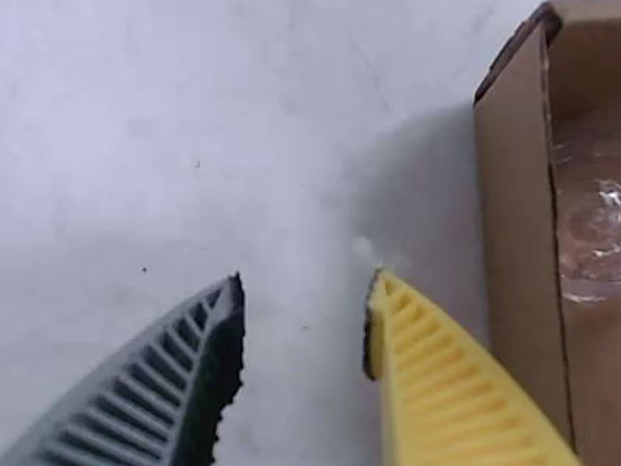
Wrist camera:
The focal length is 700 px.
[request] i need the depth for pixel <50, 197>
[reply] The depth is 15.1 centimetres.
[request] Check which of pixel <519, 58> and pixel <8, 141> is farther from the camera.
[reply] Probably pixel <8, 141>.
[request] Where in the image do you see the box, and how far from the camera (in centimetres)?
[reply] <516, 237>, 13.1 centimetres
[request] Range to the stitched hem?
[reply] No stitched hem in view, so I can't say.
